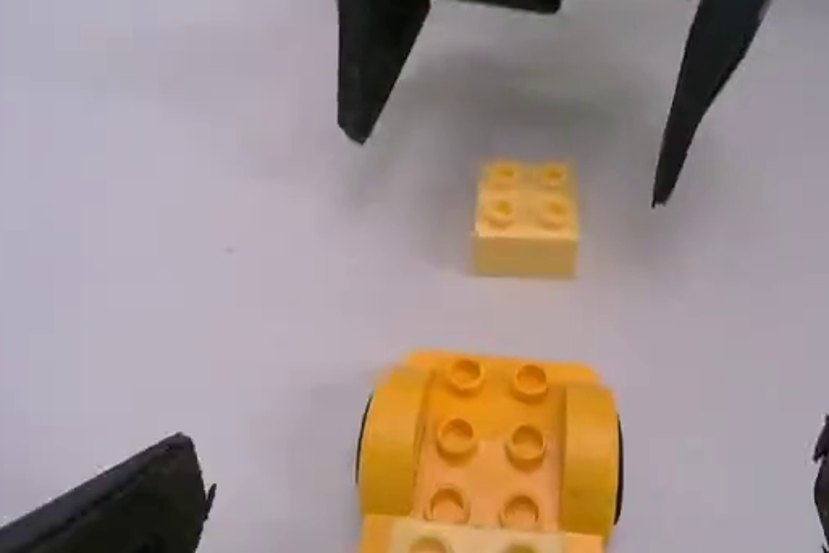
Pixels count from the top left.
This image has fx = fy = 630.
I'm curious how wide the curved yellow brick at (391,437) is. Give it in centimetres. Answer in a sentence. I'd estimate 1.3cm.
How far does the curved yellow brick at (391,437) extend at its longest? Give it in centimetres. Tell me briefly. around 3.3cm
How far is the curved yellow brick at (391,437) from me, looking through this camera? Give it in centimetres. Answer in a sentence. The depth is 13.7cm.
